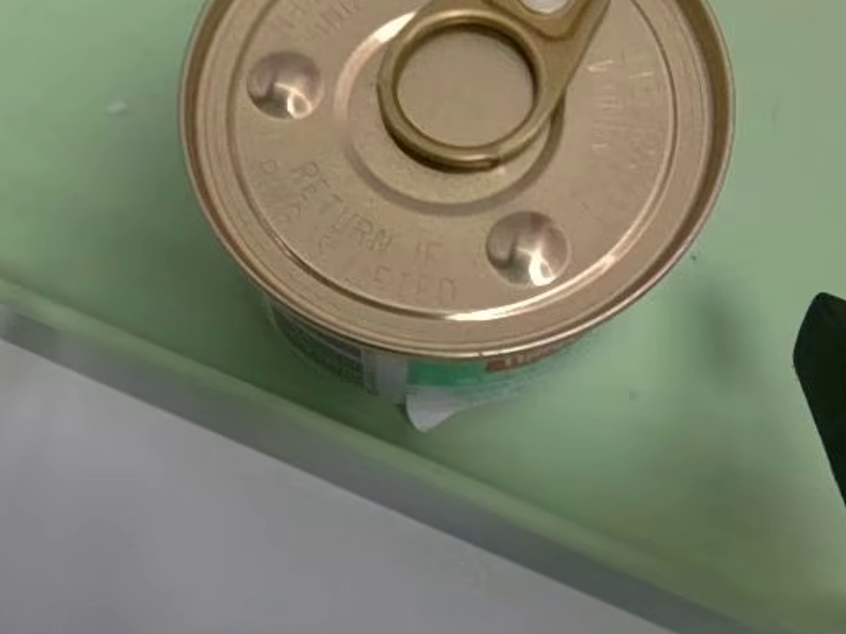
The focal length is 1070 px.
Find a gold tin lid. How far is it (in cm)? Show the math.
Location: (459, 96)
Edges: (181, 112), (730, 112)
Size in the image = 730 − 181 = 549 px
Actual size ≈ 6.4 cm
Distance = focal length × actual size ÷ size in the image = 1070 × 6.4 ÷ 549 = 12.5 cm
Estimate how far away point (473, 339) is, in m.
0.118
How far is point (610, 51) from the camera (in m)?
0.126
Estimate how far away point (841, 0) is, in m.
0.166
